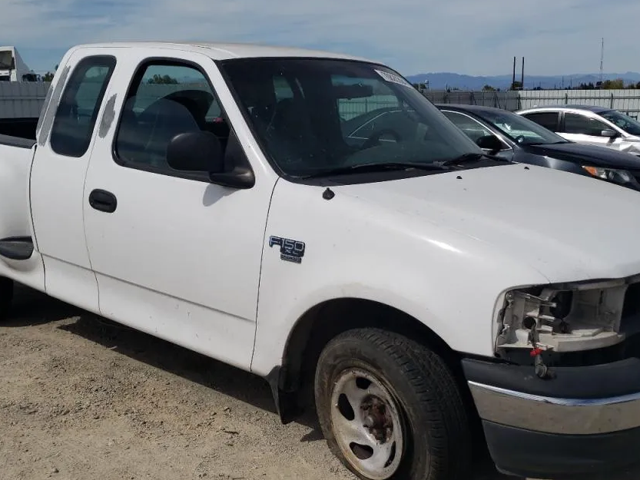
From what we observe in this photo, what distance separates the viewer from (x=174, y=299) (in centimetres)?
430

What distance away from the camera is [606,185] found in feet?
14.6

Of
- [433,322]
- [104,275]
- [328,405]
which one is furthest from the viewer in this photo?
[104,275]

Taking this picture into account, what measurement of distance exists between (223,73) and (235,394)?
6.27 feet

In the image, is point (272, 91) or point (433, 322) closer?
point (433, 322)

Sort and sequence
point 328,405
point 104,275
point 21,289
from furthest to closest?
point 21,289 > point 104,275 > point 328,405

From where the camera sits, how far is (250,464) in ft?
13.0

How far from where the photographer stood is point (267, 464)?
396 centimetres

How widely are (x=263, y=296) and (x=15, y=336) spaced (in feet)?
9.71

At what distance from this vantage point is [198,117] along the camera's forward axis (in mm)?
4431

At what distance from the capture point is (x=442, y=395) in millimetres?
3267

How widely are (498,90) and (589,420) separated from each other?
37224mm

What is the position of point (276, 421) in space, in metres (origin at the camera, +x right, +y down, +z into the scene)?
(-0.24, 1.02, 4.47)

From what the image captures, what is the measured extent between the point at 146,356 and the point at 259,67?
7.41ft

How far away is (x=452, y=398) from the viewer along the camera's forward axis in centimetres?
328

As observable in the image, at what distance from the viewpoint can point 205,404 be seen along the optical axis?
15.5 ft

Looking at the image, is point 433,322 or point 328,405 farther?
point 328,405

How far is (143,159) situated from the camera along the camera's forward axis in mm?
4466

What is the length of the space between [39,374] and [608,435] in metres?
3.63

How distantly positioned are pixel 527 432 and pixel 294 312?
3.84ft

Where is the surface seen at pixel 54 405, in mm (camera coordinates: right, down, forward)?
(-1563, 971, 4706)

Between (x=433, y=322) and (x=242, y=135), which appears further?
(x=242, y=135)

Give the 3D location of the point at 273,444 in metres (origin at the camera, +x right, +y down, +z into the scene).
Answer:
(-0.25, 1.07, 4.19)
